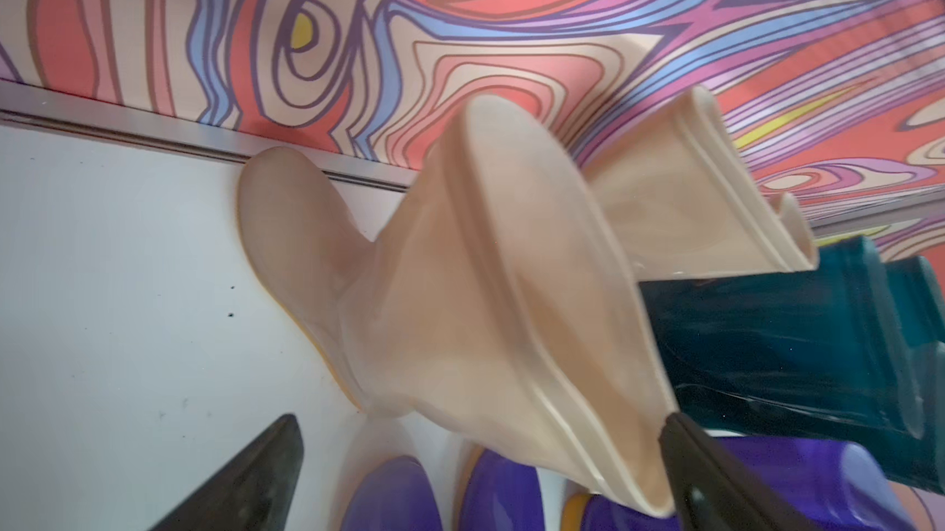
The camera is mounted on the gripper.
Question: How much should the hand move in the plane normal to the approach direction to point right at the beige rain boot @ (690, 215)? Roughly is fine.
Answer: Right: 16 cm / down: 3 cm.

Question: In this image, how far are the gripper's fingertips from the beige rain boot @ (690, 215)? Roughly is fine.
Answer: Approximately 25 cm.

